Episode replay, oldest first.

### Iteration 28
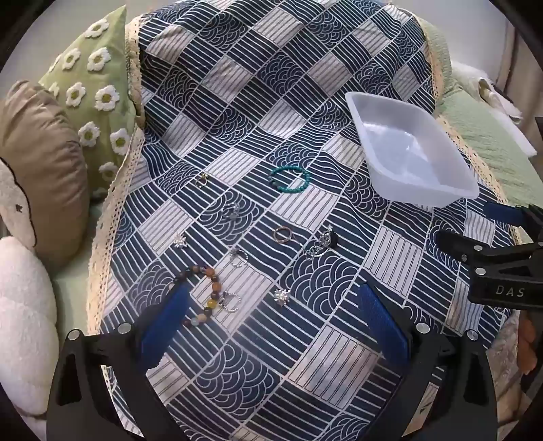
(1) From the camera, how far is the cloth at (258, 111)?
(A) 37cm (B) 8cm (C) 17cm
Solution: (A) 37cm
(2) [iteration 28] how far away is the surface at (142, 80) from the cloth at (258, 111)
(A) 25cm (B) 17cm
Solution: (A) 25cm

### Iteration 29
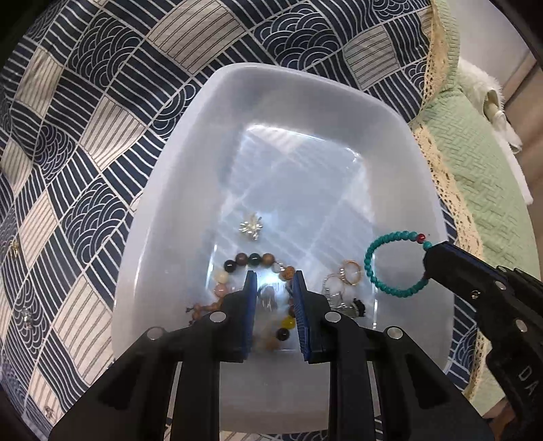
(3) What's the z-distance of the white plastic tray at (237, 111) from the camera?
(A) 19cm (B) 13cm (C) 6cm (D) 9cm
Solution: (A) 19cm
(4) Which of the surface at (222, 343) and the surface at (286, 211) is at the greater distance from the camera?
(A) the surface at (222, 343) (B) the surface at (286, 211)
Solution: (B) the surface at (286, 211)
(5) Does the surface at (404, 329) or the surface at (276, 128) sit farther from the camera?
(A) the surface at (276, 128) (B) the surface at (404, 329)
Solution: (A) the surface at (276, 128)

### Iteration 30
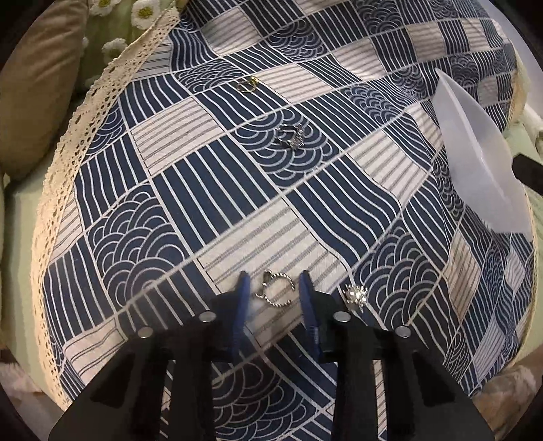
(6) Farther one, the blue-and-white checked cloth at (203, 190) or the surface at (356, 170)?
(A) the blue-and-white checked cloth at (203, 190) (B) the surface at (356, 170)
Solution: (B) the surface at (356, 170)

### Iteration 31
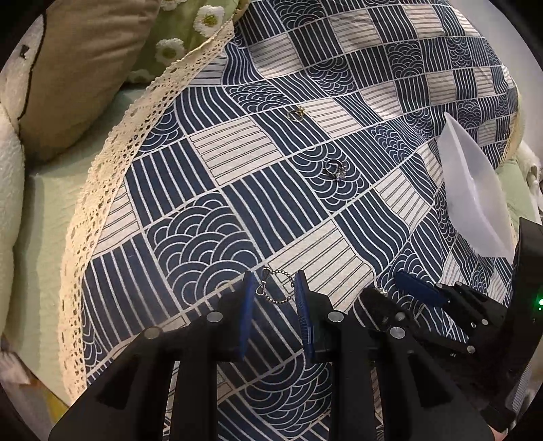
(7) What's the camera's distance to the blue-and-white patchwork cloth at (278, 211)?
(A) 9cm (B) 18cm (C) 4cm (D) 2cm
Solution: (B) 18cm
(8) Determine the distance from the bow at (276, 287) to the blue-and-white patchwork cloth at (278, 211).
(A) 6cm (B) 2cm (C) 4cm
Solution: (A) 6cm
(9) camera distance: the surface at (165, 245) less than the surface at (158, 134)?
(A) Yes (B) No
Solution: (A) Yes
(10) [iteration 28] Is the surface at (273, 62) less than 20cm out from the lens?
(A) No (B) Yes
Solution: (A) No
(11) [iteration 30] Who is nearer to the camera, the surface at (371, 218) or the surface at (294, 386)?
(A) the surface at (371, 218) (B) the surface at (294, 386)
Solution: (B) the surface at (294, 386)
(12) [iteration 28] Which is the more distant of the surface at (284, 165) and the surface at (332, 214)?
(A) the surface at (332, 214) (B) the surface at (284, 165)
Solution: (B) the surface at (284, 165)
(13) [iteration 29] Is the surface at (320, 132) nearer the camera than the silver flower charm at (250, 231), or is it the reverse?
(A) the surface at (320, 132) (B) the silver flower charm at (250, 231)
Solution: (B) the silver flower charm at (250, 231)
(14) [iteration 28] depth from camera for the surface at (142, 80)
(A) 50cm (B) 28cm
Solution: (B) 28cm
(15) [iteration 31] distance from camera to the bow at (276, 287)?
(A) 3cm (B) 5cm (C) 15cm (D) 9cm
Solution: (C) 15cm
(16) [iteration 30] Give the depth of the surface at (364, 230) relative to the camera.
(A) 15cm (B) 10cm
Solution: (A) 15cm
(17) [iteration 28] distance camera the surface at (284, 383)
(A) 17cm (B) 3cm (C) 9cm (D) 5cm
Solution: (A) 17cm
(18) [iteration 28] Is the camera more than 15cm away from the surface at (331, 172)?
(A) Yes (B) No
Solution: (A) Yes
